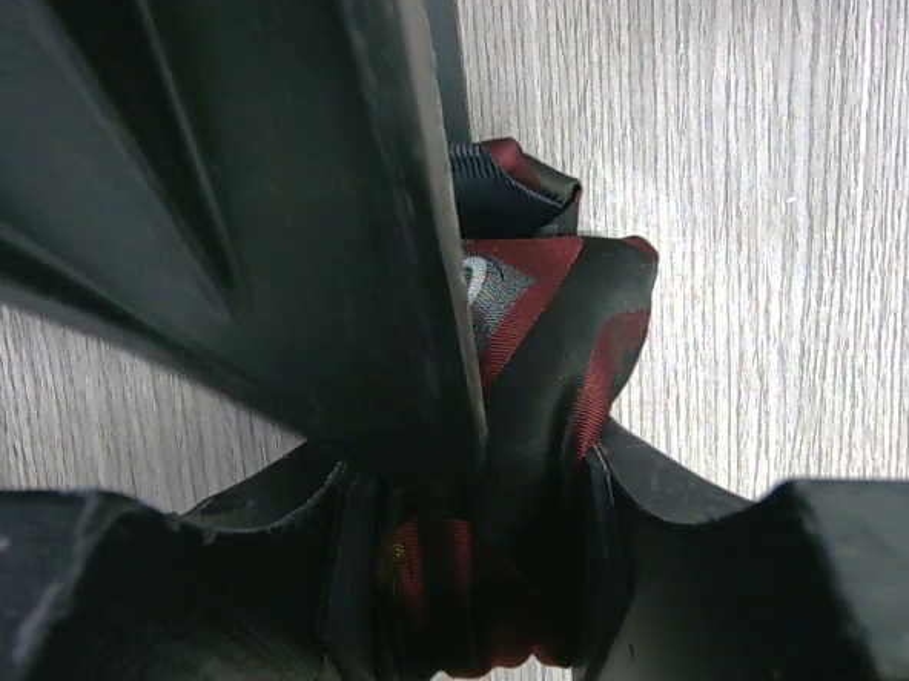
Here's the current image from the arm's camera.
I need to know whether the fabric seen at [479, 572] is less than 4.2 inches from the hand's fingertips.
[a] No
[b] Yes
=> b
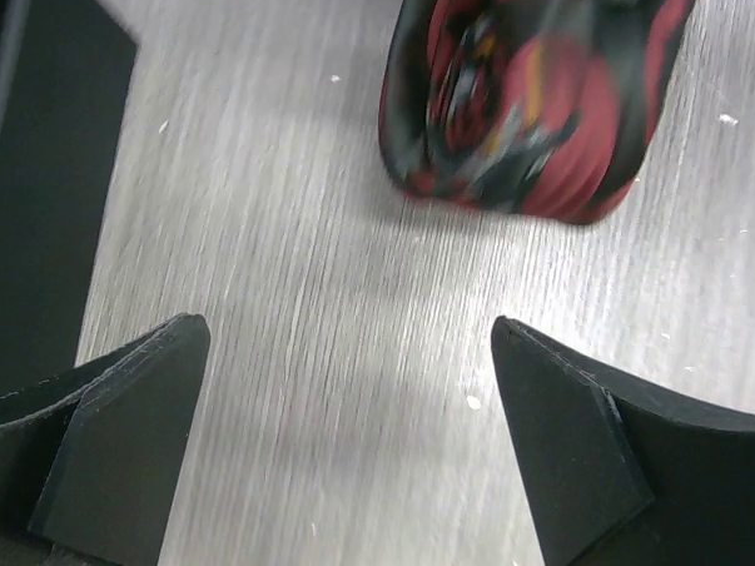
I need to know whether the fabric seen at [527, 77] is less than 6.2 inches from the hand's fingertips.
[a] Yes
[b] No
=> a
